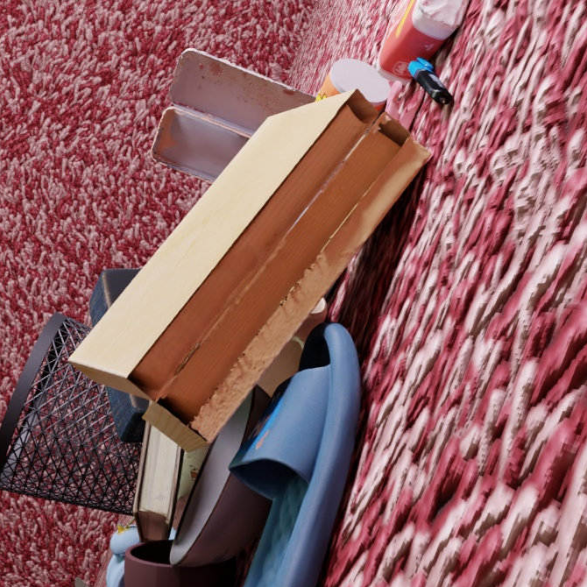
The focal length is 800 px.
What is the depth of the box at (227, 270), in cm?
55.4
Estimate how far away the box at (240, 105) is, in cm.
100.9
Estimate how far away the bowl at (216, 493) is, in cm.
59.8
